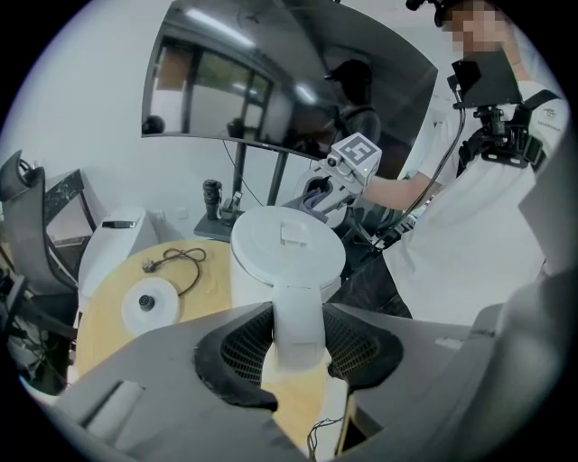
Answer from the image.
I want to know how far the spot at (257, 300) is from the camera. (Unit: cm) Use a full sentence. The spot at (257, 300) has a depth from the camera of 10.5 cm.
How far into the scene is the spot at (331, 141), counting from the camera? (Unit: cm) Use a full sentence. The depth of the spot at (331, 141) is 46.0 cm.
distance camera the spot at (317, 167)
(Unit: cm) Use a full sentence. The spot at (317, 167) is at a depth of 25.4 cm.
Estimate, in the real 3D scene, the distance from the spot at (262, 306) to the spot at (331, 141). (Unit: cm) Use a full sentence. The spot at (262, 306) and the spot at (331, 141) are 57.5 cm apart.
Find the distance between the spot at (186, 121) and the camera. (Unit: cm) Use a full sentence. The spot at (186, 121) sits 36.2 cm from the camera.
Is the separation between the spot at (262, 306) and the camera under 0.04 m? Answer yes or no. no
